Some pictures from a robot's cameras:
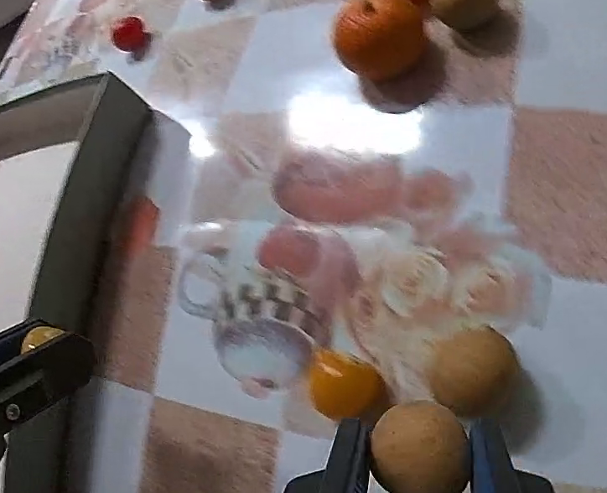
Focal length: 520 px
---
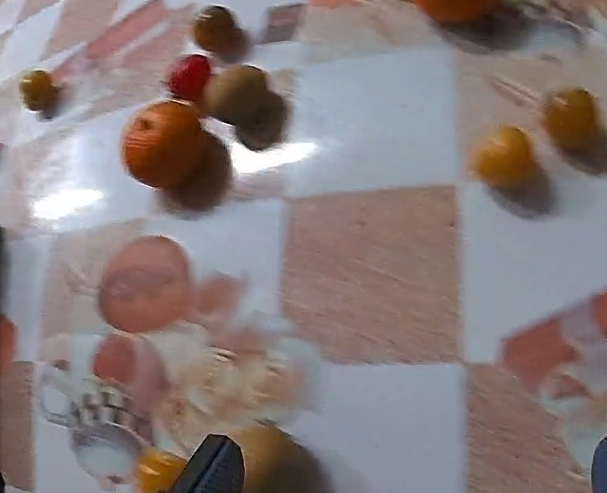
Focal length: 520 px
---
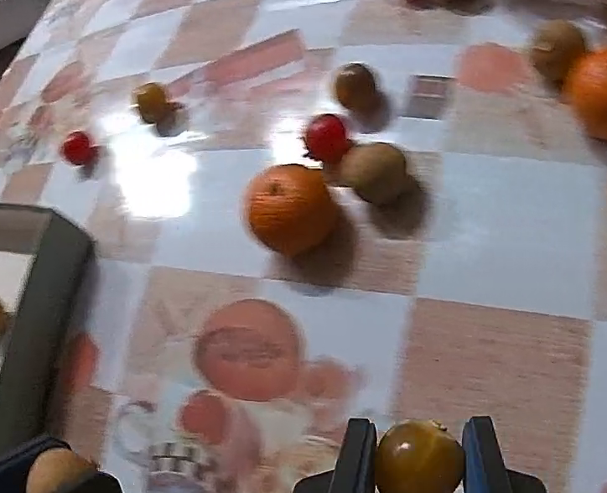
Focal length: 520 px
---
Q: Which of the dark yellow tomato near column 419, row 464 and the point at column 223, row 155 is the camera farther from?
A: the point at column 223, row 155
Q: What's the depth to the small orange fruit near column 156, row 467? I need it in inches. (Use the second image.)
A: 6.7 in
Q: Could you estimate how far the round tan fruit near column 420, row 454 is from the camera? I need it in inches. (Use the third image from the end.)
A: 3.9 in
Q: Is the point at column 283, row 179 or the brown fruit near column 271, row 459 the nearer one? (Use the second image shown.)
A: the brown fruit near column 271, row 459
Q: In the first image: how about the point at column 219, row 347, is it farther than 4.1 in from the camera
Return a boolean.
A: true
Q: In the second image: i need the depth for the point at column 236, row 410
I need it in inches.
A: 7.1 in
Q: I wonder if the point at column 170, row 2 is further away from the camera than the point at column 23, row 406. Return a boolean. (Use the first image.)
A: true
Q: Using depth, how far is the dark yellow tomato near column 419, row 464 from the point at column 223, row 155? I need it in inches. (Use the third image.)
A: 7.6 in
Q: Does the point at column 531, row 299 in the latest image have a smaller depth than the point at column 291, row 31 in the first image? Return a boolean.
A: true
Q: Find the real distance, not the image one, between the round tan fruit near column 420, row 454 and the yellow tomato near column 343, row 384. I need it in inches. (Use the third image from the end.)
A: 2.2 in
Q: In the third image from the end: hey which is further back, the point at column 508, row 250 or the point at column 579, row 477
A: the point at column 508, row 250
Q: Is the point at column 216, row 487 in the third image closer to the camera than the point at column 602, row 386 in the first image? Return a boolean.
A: false
